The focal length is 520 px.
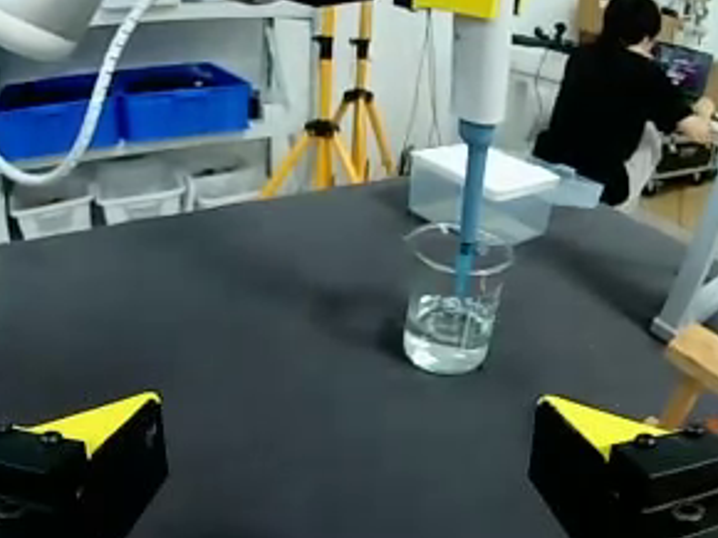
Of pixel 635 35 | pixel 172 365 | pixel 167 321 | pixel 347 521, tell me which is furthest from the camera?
pixel 635 35

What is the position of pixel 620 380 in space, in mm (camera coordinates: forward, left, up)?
(331, -184, -82)

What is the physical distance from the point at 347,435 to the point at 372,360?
0.231 feet

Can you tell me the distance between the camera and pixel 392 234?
520mm

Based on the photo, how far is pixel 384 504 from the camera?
9.69 inches

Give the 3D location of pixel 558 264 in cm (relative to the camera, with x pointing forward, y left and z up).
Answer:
(48.0, -19.2, 0.2)

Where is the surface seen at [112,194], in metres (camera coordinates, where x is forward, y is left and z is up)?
(1.712, 0.882, 0.252)

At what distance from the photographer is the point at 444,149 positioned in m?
0.56

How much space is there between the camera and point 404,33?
240.4 centimetres

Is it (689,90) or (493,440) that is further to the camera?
(689,90)

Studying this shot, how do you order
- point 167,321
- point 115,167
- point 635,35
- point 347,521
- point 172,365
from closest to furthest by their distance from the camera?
point 347,521, point 172,365, point 167,321, point 635,35, point 115,167

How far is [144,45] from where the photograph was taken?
1852 mm

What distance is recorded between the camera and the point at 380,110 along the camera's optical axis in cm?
253.1

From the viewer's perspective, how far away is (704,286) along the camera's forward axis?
0.42m

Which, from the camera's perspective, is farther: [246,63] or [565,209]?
[246,63]

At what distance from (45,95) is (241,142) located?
848mm

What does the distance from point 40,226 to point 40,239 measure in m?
1.28

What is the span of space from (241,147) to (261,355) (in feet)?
6.35

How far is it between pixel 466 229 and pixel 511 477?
0.482 feet

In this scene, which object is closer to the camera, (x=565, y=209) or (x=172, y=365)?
(x=172, y=365)

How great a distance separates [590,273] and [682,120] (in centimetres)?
136.9

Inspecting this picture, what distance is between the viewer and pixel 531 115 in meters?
2.85

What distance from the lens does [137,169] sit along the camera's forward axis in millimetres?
1756
